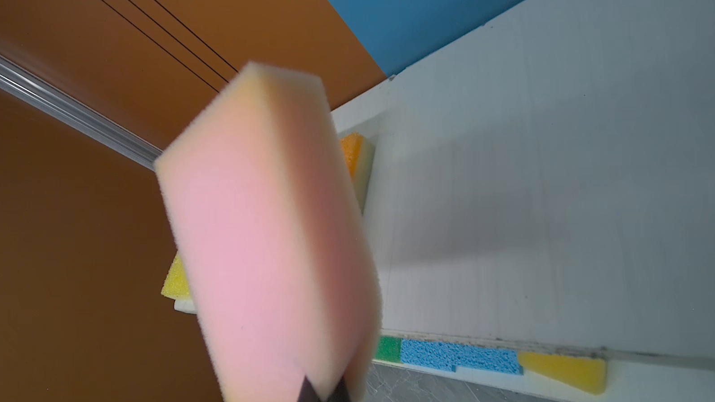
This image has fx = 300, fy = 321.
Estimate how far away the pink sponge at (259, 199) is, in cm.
8.1
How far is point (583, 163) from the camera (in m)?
0.133
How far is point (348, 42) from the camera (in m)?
0.438
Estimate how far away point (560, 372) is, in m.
0.304
